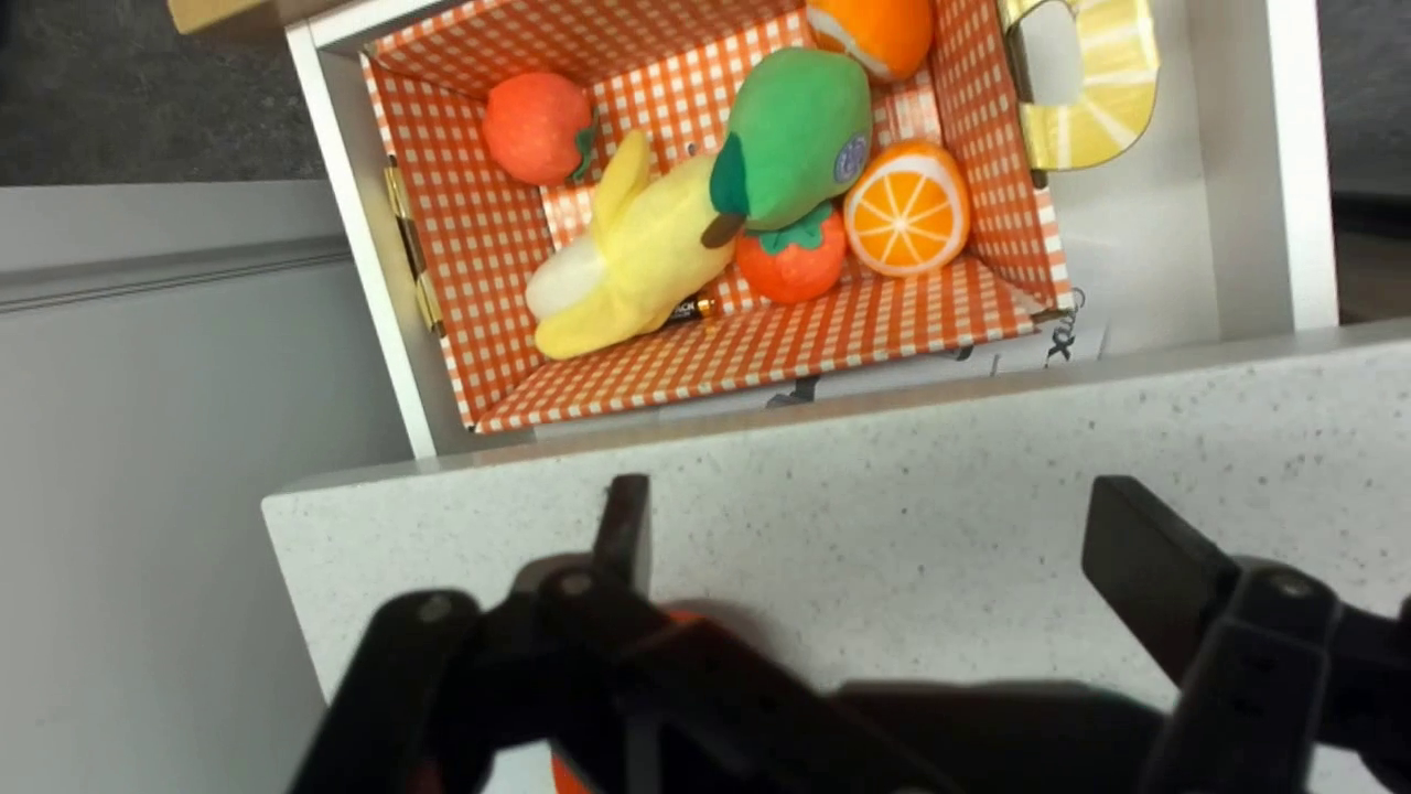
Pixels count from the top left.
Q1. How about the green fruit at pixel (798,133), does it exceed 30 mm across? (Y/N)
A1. Y

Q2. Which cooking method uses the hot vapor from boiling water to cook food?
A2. Steaming

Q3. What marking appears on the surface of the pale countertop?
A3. Small dark speckles

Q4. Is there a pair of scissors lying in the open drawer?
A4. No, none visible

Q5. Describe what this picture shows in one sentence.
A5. A black gripper hovers over a pale countertop beside an open drawer, which holds a box of plush toy fruits and vegetables along with a battery.

